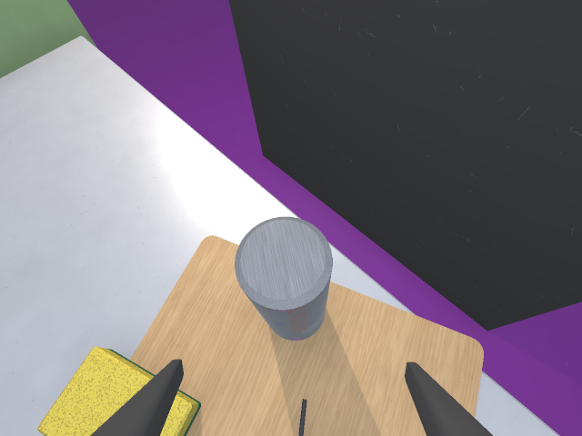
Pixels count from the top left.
### Report the depth value at the sponge at (106, 395).
A) 9.4 inches B) 6.4 inches C) 13.9 inches D) 20.6 inches
A

### For the point at (194, 421) and the can at (286, 274), whose distance to the camera is larger?
A) the point at (194, 421) B) the can at (286, 274)
A

### Tell me the distance from the viewpoint to the point at (458, 183).
A) 21.8 inches B) 2.2 inches C) 10.2 inches D) 4.8 inches
A

### Of the two, the point at (549, 35) and the point at (255, 347), which is closest to the camera?
A) the point at (255, 347) B) the point at (549, 35)
A

### I'm wondering how far the can at (286, 274) is from the sponge at (106, 395).
A) 7.5 inches B) 11.4 inches C) 4.9 inches
A

### Is it more than 50 inches from the camera to the point at (494, 317)?
A) Yes B) No
B

